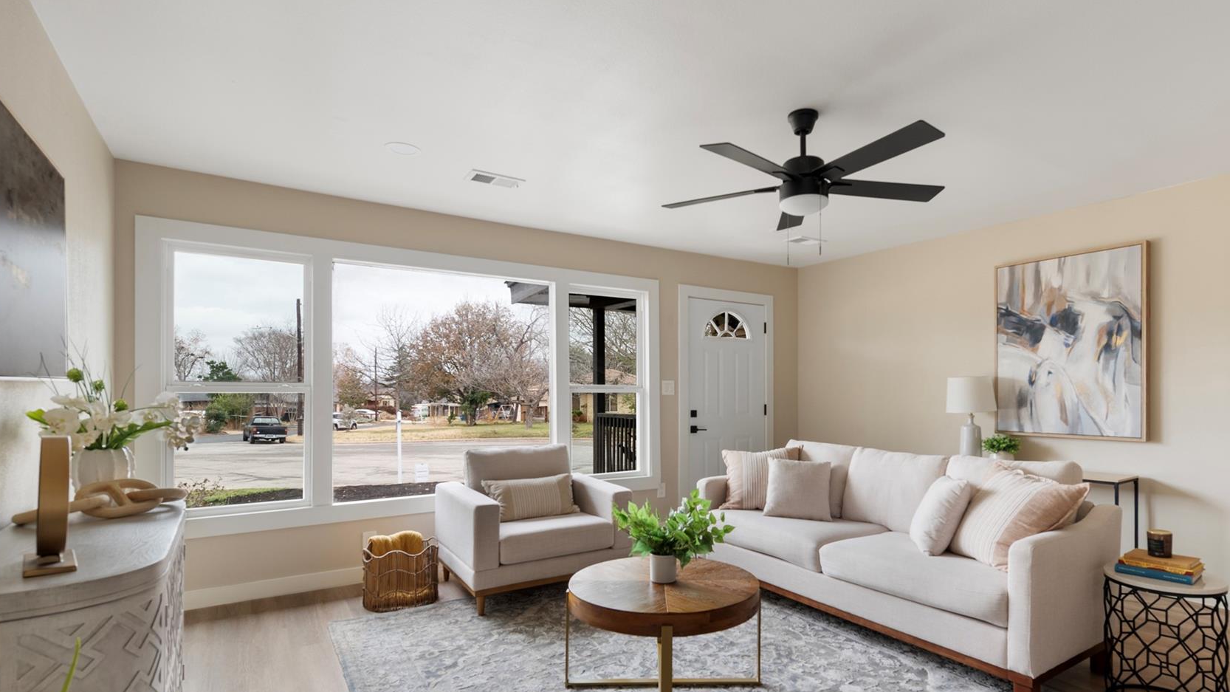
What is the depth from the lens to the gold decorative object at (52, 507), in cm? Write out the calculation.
Edge pixels: (43, 436), (50, 575)
Physical span across the line of sight ≈ 30.7 cm
Span in the image = √((50 − 43)² + (575 − 436)²) = 139 px
Focal length ≈ 630 px
Distance = focal length × physical span ÷ span in the image = 630 × 30.7 ÷ 139 = 139.1 cm
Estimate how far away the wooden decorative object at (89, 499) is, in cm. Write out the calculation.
Edge pixels: (13, 515), (187, 493)
Physical span across the line of sight ≈ 50.6 cm
Span in the image = √((187 − 13)² + (515 − 493)²) = 175 px
Distance = focal length × physical span ÷ span in the image = 630 × 50.6 ÷ 175 = 182.2 cm
